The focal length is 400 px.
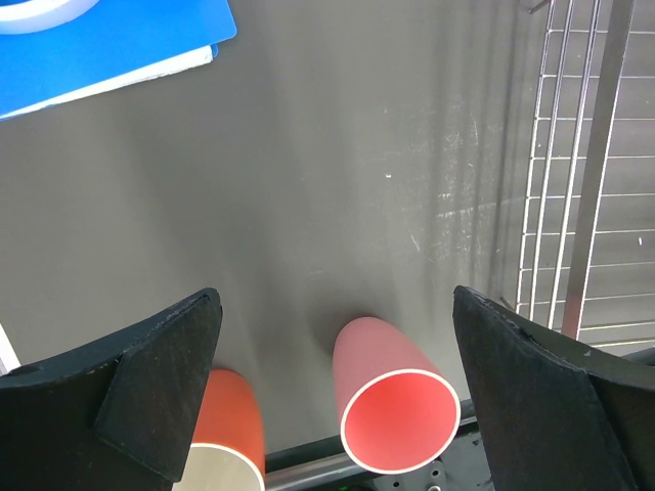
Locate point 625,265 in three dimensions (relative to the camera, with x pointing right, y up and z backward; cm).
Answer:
(27.3, -1.8, -36.8)

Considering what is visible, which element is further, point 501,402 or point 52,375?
point 501,402

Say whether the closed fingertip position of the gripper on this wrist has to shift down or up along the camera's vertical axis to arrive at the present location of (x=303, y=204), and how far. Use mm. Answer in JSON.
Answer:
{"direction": "up", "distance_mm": 52}

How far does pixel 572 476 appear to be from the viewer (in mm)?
74

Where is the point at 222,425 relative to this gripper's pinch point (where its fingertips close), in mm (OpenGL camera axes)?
(-73, -98, -110)

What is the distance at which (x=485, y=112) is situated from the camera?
1.028 ft

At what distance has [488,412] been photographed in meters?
0.114

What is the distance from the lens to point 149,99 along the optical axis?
0.277 meters

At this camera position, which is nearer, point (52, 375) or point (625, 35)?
point (52, 375)

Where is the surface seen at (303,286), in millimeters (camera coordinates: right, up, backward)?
(-24, -33, -329)

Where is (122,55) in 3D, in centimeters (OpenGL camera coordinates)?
(-14.0, 12.7, -26.4)

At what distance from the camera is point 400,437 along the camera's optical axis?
0.278 m

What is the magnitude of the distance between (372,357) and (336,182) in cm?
13.4

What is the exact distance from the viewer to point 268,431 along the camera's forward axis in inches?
14.16

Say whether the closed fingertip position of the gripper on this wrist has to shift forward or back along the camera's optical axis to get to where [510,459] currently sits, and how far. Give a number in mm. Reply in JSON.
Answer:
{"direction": "back", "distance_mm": 49}

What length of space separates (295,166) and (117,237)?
14.4cm

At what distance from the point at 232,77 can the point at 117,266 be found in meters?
0.166

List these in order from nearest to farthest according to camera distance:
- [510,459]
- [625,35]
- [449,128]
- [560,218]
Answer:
[510,459] → [625,35] → [449,128] → [560,218]

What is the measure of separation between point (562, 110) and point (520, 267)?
5.28 inches

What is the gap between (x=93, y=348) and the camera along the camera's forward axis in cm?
9.0

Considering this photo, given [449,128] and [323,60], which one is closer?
[323,60]

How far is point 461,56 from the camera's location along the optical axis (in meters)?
0.300

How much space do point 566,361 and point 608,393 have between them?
16mm

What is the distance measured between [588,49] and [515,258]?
6.69 inches

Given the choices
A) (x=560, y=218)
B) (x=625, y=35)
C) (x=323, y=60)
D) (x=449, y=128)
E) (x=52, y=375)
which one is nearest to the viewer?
(x=52, y=375)

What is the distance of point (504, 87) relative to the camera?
31.0 centimetres

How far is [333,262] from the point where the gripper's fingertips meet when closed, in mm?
178
